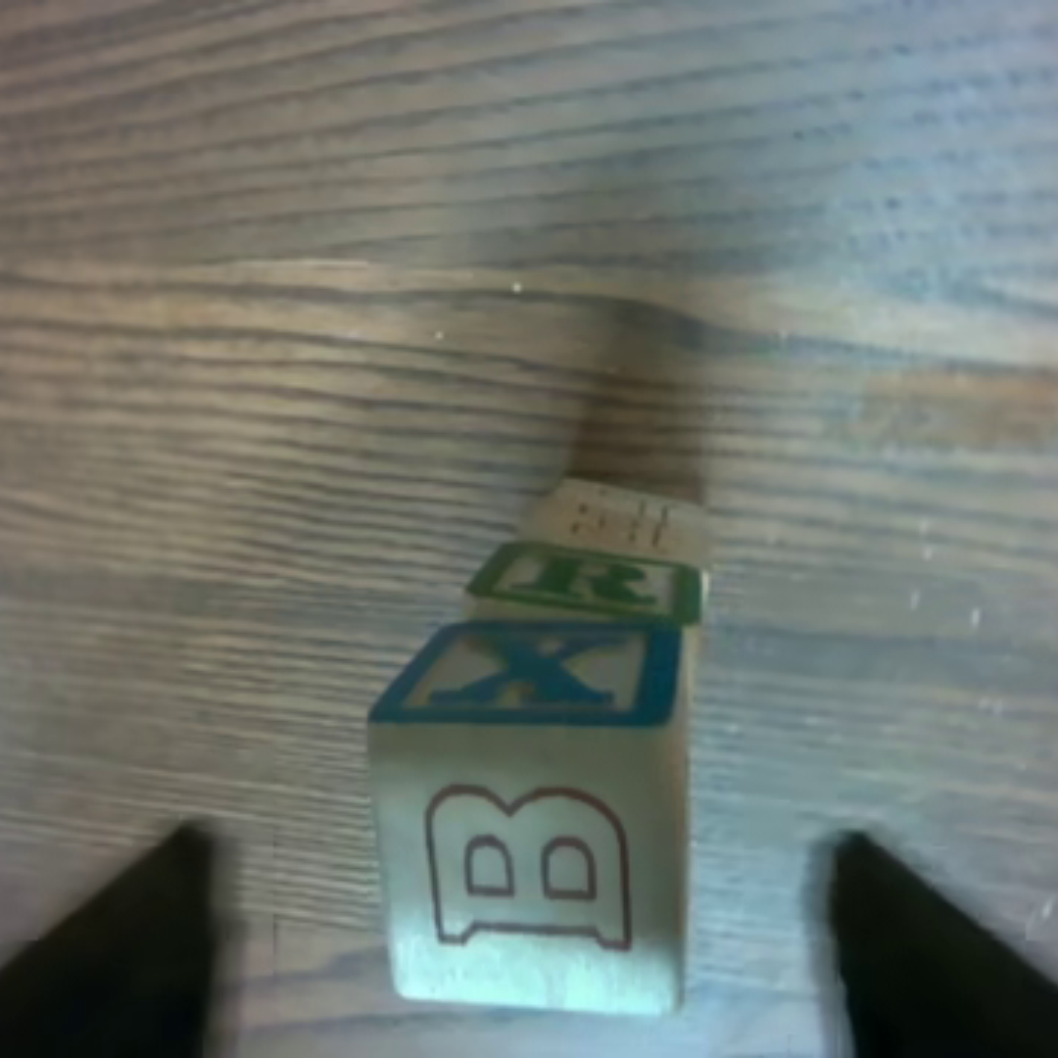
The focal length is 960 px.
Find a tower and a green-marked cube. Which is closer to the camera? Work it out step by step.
Tower: at (530, 853), depth ≈ 8.9 cm
Green-marked cube: at (595, 577), depth ≈ 13.2 cm
Compare the depths: 8.9 < 13.2
Answer: tower
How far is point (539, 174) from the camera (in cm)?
19.2
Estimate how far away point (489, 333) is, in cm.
20.0
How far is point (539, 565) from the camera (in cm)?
13.6
